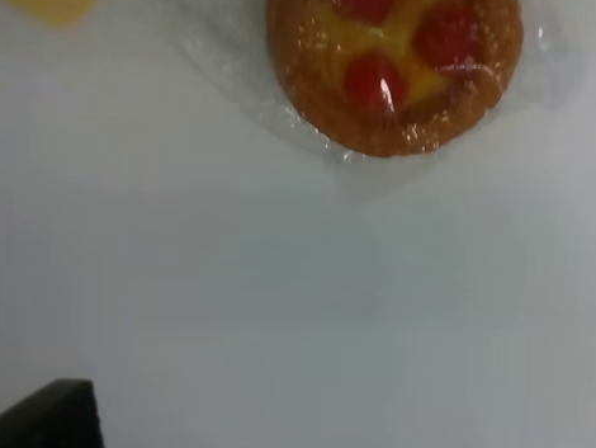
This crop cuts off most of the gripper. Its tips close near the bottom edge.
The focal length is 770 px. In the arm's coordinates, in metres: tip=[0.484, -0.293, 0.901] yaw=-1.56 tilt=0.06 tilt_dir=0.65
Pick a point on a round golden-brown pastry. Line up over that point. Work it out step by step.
Round golden-brown pastry: at (395, 36)
Where the gripper would land: (415, 182)
Offset right in the image ≈ -0.006 m
Offset up in the image ≈ 0.050 m
Image right, in the arm's axes = (cos(yaw), sin(yaw)) = (cos(-1.56), sin(-1.56)) = (0.011, -1.000)
Image up, in the arm's axes = (-sin(yaw), cos(yaw)) = (1.000, 0.011)
Move = offset right · image right + offset up · image up = -0.006 · (0.011, -1.000) + 0.050 · (1.000, 0.011) = (0.050, 0.007) m
Goal = tip + move = (0.484, -0.293) + (0.050, 0.007) = (0.534, -0.286) m
Distance to move = √(0.050² + 0.007²) = 0.050 m
Lined up to begin with (within 0.02 m)? 0.050 ≥ 0.02, so no
